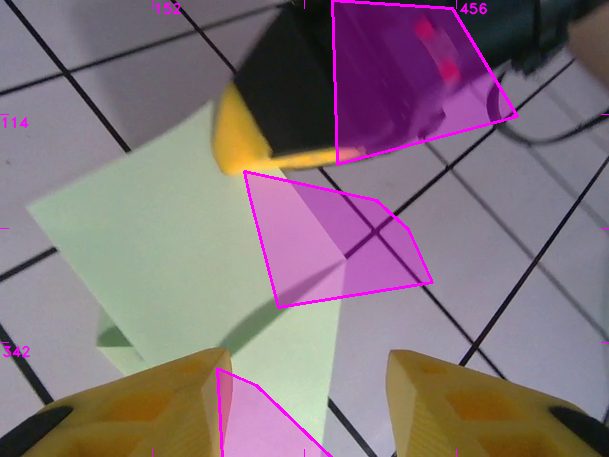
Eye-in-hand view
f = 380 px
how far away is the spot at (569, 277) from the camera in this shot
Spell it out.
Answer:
thirty centimetres
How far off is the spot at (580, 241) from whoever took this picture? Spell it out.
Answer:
thirty-two centimetres
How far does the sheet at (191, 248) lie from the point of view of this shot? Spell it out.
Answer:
seventeen centimetres
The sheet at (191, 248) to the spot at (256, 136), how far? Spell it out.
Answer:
six centimetres
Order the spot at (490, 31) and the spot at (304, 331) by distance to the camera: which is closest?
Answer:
the spot at (490, 31)
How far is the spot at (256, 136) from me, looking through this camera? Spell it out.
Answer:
fifteen centimetres
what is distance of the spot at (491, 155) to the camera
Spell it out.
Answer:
thirty-three centimetres
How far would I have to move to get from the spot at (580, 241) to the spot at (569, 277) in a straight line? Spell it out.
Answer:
four centimetres
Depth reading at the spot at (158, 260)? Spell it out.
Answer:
sixteen centimetres
